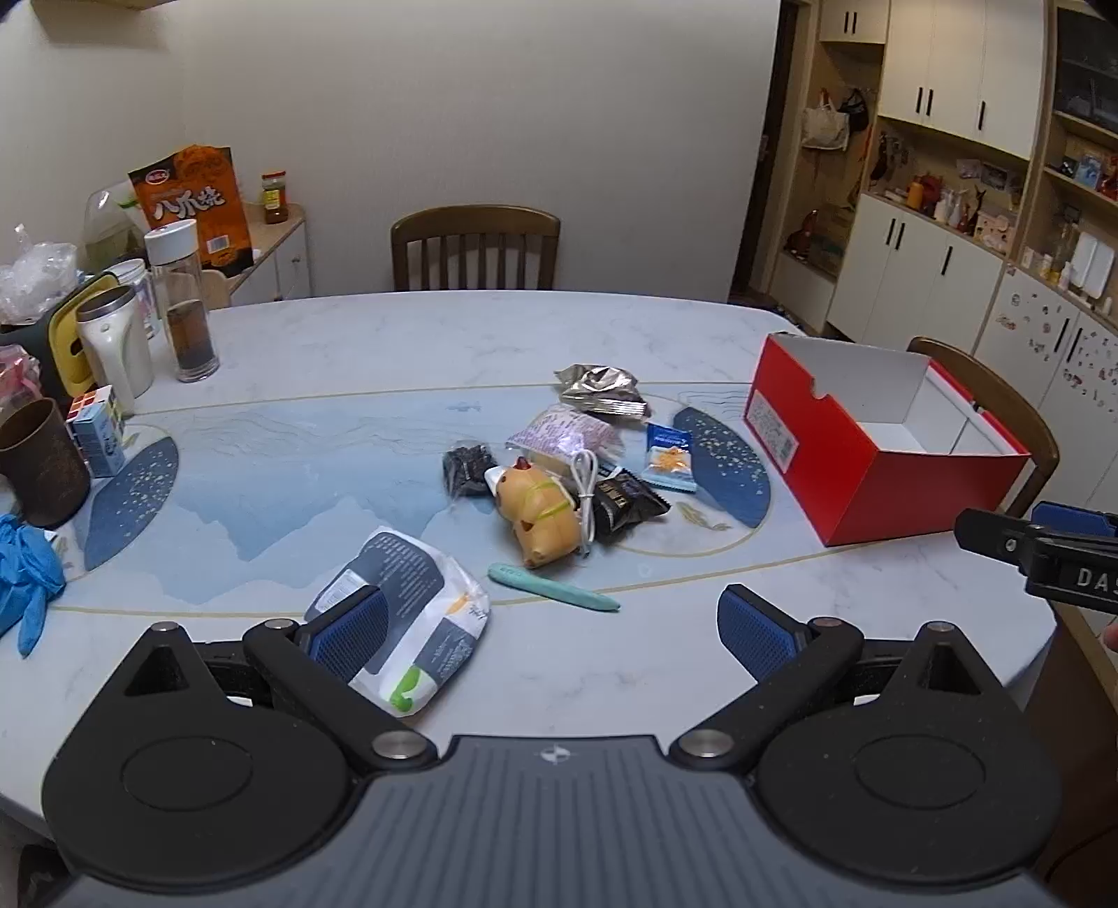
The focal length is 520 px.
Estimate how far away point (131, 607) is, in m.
0.295
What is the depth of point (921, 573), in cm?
40.3
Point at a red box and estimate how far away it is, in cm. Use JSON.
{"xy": [852, 468], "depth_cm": 38.6}
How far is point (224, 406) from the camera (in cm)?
50.7
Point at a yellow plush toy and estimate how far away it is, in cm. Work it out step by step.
Position in the image: (541, 515)
Endpoints: (515, 465), (560, 556)
Size in the image = √((560 - 515)² + (556 - 465)²) = 102 px
True size ≈ 7.3 cm
Depth = focal length × true size / size in the image = 520 × 7.3 / 102 = 37.2 cm
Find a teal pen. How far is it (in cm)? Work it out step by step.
Position in the image: (506, 575)
Endpoints: (487, 569), (619, 608)
Size in the image = √((619 - 487)² + (608 - 569)²) = 138 px
True size ≈ 9.7 cm
Depth = focal length × true size / size in the image = 520 × 9.7 / 138 = 36.6 cm
